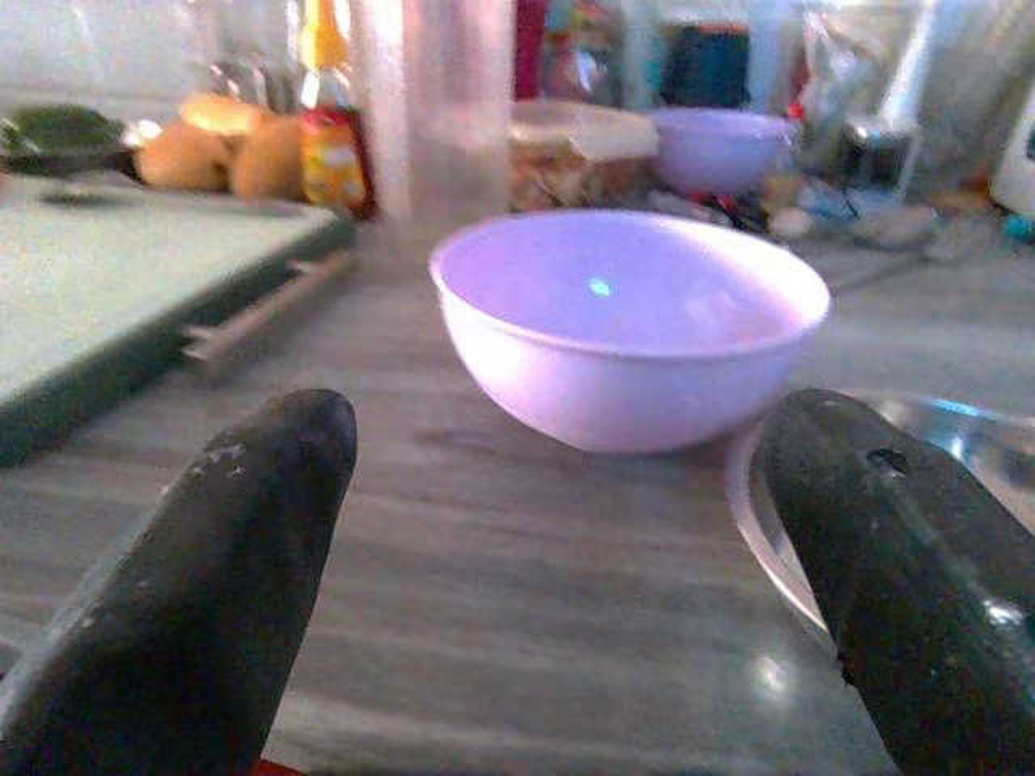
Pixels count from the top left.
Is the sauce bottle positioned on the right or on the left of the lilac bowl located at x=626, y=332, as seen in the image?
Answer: left
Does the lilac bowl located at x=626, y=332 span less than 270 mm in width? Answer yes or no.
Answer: yes
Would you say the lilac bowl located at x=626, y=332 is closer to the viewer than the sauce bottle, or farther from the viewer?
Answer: closer
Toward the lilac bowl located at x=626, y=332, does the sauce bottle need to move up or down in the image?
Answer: down
